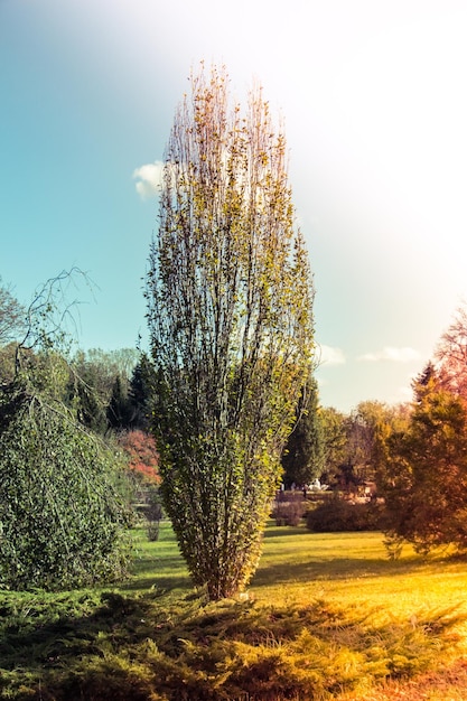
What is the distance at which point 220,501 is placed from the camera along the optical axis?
24.6 feet

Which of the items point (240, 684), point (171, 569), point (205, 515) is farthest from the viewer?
point (171, 569)

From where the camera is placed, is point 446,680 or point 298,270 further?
point 298,270

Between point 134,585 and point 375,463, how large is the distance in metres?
8.22

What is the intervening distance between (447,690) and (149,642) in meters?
2.25

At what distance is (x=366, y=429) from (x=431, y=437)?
2505 centimetres

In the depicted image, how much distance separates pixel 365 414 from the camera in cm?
4009

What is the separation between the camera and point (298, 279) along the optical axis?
8117 millimetres

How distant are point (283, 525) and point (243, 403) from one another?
16677mm

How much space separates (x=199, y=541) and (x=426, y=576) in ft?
17.9

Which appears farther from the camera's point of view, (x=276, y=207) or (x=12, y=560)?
(x=276, y=207)

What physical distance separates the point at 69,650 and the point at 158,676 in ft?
2.88

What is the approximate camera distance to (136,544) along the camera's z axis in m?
6.11

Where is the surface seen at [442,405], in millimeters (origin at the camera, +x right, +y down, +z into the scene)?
(4041, 1070, 12141)

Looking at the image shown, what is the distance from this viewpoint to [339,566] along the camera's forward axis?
12594mm

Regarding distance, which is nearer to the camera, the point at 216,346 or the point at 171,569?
the point at 216,346

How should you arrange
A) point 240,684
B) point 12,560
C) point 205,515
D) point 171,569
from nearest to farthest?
point 240,684 → point 12,560 → point 205,515 → point 171,569

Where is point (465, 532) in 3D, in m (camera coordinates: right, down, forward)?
(4.24, 3.33, 11.50)

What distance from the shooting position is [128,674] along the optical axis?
4.15 metres

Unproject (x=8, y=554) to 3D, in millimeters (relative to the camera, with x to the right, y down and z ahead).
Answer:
(-1913, 1737, 5348)

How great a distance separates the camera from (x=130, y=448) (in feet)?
68.0

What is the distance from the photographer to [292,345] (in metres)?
8.00

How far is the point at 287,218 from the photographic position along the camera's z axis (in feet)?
26.8
